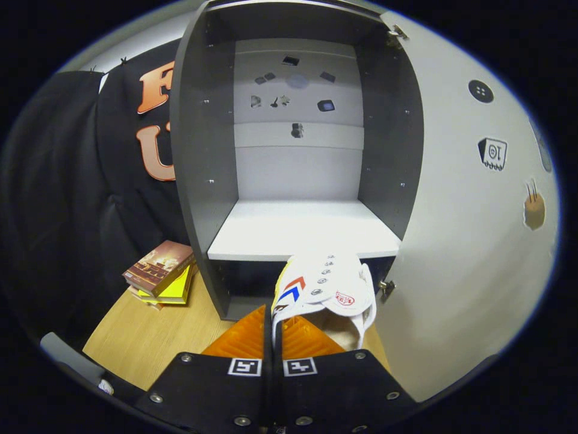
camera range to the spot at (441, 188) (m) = 0.21
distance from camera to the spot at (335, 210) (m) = 0.47
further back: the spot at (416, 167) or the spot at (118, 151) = spot at (118, 151)
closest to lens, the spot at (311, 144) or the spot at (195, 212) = spot at (195, 212)
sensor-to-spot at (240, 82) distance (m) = 0.40
